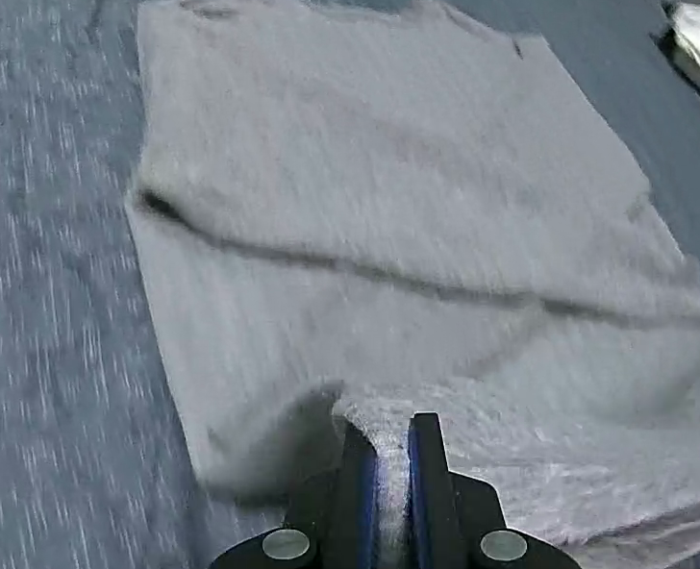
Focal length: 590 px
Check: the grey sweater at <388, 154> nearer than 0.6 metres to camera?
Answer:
yes
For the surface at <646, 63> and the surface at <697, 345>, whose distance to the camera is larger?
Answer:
surface at <646, 63>
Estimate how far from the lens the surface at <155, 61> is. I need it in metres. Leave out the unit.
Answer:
0.398
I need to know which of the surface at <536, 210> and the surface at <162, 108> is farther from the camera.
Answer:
surface at <536, 210>
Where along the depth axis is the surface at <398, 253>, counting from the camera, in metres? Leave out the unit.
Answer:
0.388
